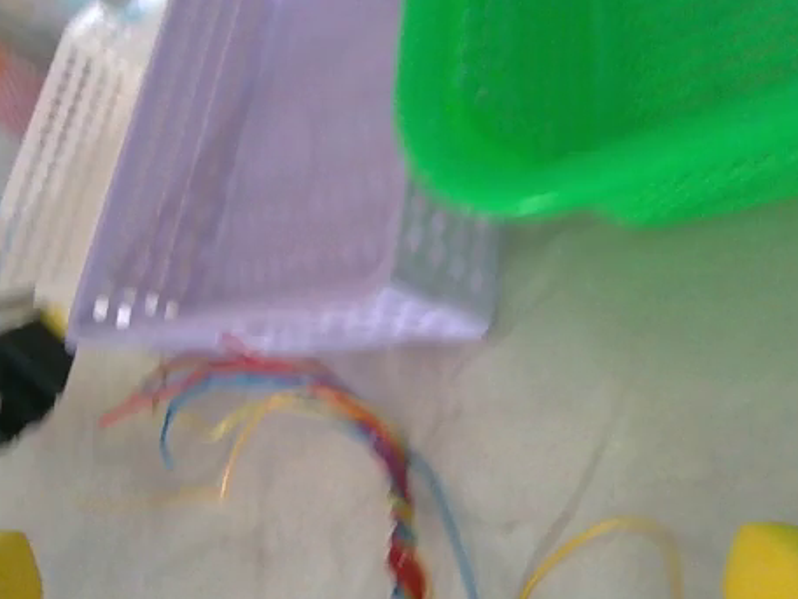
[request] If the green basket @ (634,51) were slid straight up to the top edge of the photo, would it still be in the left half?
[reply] No.
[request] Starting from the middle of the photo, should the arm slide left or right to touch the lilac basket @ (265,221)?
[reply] Left.
